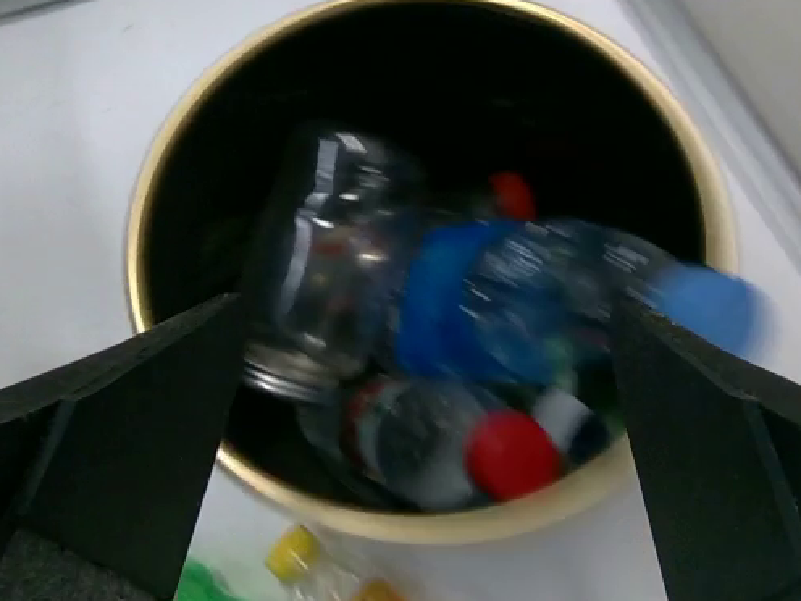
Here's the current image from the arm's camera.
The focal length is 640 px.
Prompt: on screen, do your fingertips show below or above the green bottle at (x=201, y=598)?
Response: Above

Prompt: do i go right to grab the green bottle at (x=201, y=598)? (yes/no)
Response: No

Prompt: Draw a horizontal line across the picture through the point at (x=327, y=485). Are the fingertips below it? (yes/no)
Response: No

